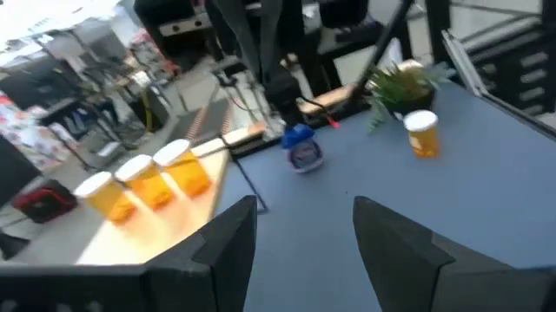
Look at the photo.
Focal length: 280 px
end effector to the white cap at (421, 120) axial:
340mm.
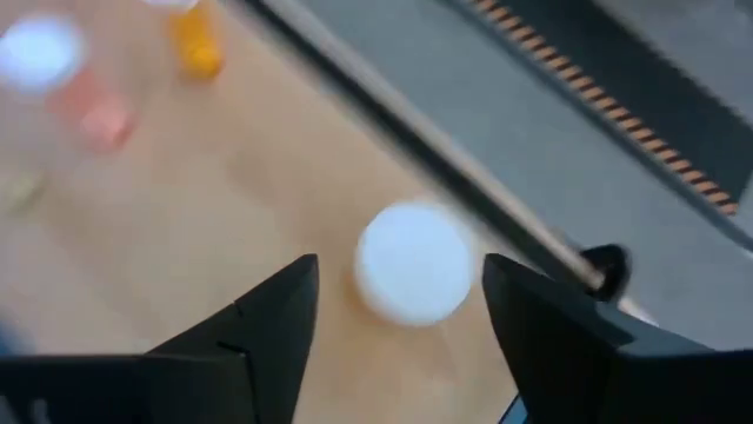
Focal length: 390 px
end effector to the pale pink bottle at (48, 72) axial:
58mm.
